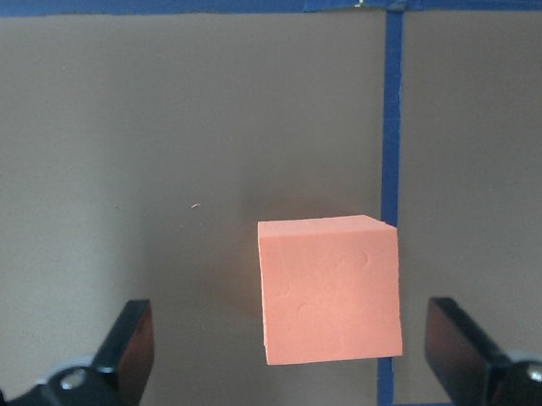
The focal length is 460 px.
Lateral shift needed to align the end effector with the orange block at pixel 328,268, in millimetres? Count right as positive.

20

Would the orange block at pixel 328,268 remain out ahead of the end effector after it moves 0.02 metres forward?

Yes

